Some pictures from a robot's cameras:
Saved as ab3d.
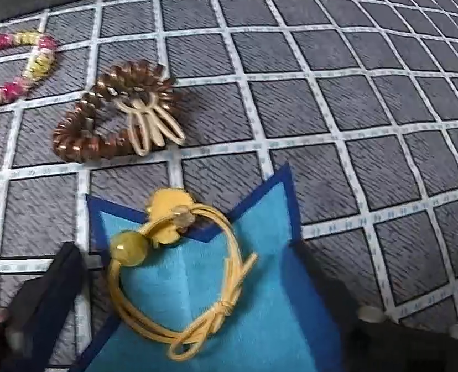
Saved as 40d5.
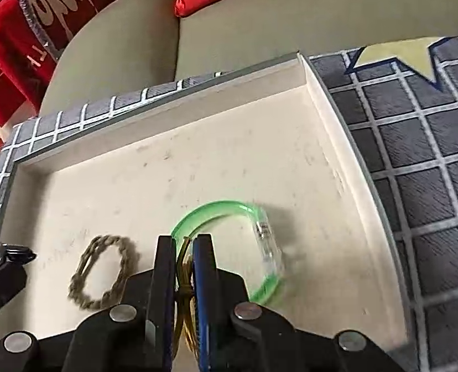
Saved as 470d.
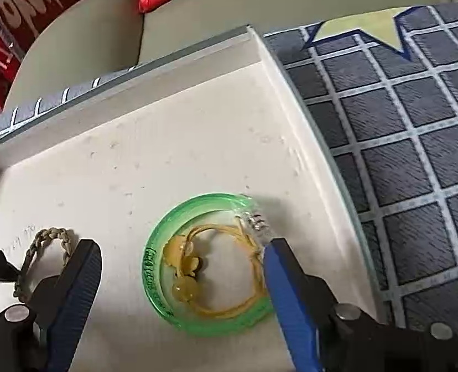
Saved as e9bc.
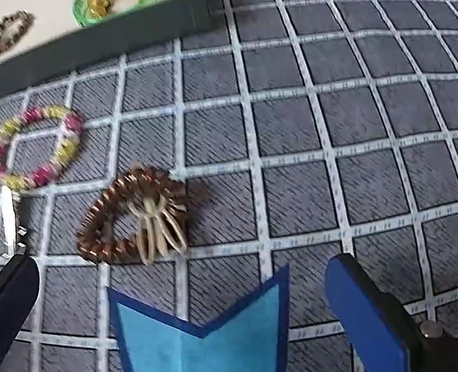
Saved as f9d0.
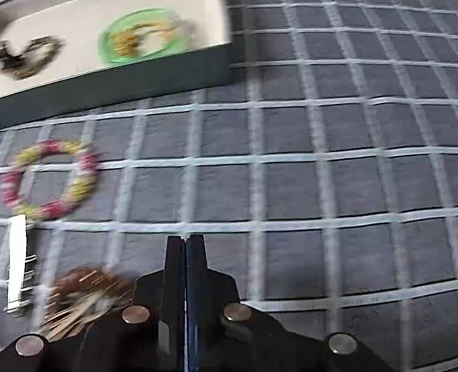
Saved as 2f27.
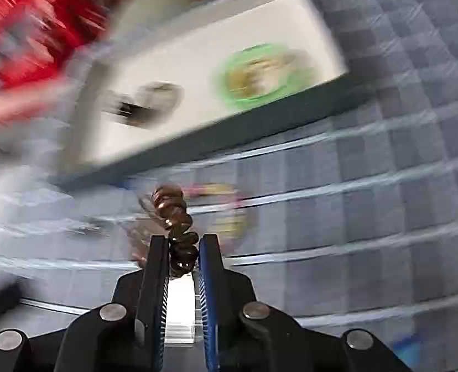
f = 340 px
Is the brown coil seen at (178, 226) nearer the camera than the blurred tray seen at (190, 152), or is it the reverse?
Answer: brown coil
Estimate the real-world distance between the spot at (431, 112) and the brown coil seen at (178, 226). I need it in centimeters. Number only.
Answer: 19.9
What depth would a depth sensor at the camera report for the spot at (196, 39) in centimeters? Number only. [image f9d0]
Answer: 26.4
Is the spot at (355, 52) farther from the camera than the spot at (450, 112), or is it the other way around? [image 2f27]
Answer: spot at (355, 52)
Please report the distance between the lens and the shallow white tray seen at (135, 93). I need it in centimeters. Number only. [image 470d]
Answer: 24.5
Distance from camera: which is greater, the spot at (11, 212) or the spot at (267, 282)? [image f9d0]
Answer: spot at (11, 212)
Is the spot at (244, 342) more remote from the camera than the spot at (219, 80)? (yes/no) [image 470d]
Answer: No
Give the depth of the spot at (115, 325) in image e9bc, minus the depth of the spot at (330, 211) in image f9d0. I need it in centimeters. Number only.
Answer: -3.4
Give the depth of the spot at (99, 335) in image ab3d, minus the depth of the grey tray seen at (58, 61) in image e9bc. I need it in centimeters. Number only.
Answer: -9.8
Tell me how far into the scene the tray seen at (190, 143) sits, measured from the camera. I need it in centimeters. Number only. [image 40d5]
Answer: 27.1
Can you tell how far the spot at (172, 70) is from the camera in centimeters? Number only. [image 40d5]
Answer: 51.2
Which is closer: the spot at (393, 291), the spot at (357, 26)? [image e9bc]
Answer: spot at (393, 291)
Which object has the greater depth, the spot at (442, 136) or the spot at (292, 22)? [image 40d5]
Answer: spot at (292, 22)
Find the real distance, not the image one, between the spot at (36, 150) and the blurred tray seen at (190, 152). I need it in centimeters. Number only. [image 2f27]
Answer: 28.1
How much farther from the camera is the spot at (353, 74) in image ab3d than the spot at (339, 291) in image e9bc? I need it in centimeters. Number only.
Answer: 8.3
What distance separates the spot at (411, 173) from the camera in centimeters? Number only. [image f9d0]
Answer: 18.7
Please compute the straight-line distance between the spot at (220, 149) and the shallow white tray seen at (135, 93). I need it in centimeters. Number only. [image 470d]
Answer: 8.6
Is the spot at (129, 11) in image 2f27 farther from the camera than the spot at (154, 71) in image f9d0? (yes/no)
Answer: Yes
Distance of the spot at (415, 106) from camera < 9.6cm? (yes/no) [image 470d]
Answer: No
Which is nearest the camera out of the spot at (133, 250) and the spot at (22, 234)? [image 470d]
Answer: spot at (133, 250)
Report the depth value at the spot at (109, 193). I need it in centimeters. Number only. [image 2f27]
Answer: 31.0
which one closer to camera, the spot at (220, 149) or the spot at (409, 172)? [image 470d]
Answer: spot at (409, 172)
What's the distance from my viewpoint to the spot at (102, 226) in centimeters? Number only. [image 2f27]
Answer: 29.2
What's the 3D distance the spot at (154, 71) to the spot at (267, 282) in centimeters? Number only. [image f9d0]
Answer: 15.0
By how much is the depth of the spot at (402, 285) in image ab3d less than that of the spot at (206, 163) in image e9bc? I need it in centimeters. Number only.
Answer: 5.0
